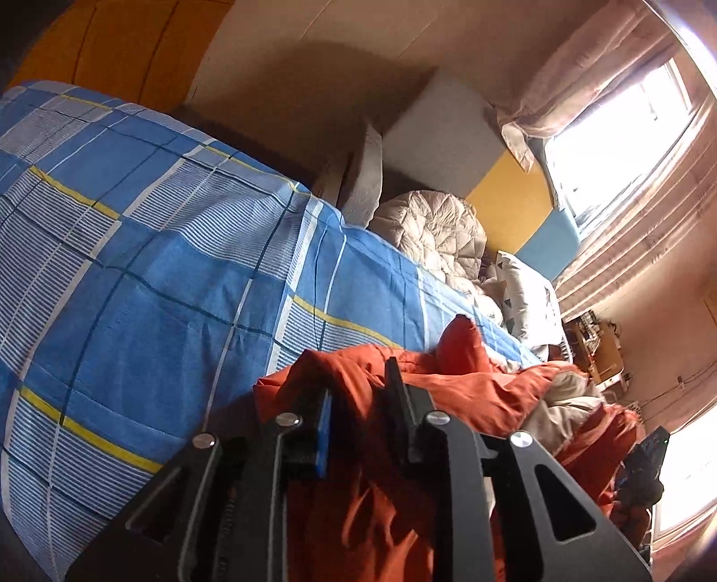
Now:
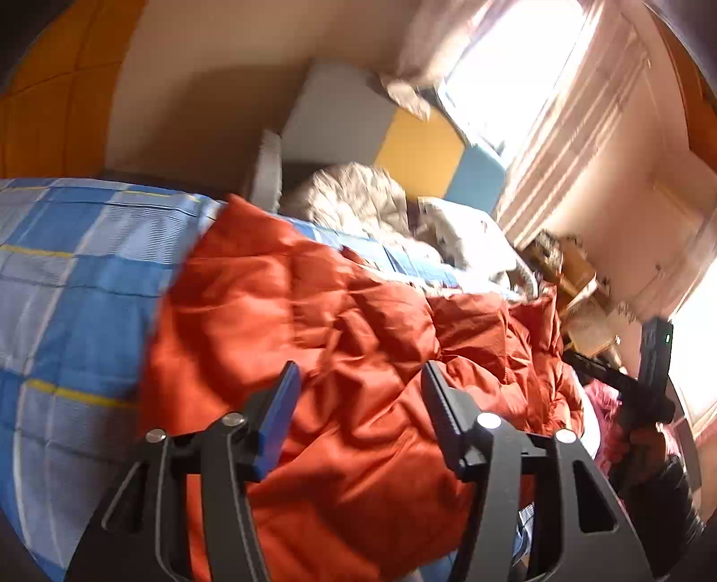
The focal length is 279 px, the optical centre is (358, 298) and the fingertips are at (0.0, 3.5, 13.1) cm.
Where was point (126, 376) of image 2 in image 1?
[169, 432]
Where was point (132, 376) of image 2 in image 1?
[179, 433]
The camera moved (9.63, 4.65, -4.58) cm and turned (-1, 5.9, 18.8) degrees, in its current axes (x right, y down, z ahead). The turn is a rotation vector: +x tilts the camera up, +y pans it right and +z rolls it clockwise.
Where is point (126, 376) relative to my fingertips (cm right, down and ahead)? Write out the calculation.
Match in image 1: (169, 432)
Lens distortion: too large to triangulate
Estimated depth ≈ 15.8 cm
Right of the camera ≈ -18.8 cm
Down from the camera ≈ 6.4 cm
Offset = (right, down, depth) − fingertips = (-18.8, 6.4, 15.8) − (0.0, 3.5, 13.1) = (-18.8, 2.9, 2.7) cm
Between the fingers? no
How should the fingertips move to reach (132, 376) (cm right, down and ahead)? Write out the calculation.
Match in image 1: (179, 433)
Lens distortion: too large to triangulate
Estimated depth ≈ 16.1 cm
Right of the camera ≈ -18.1 cm
Down from the camera ≈ 6.3 cm
Offset = (right, down, depth) − fingertips = (-18.1, 6.3, 16.1) − (0.0, 3.5, 13.1) = (-18.1, 2.8, 3.0) cm
Between the fingers? no
